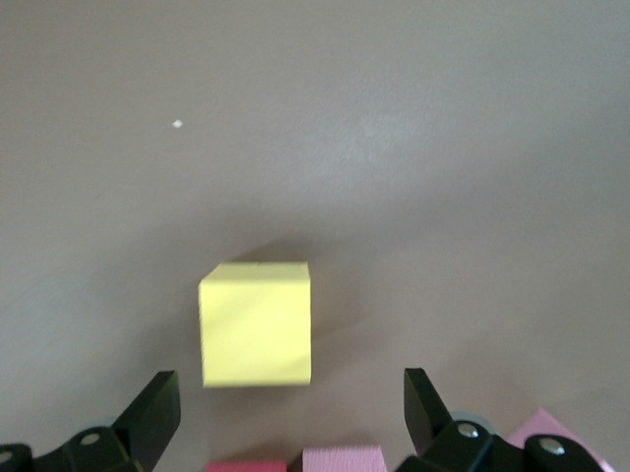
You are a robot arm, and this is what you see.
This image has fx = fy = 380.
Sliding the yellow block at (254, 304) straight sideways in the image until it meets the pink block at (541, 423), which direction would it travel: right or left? right
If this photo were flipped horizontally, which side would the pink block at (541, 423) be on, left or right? left
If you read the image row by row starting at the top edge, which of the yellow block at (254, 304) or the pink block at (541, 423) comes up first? the yellow block
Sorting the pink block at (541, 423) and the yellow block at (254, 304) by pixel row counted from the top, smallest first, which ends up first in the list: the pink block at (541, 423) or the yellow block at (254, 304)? the yellow block
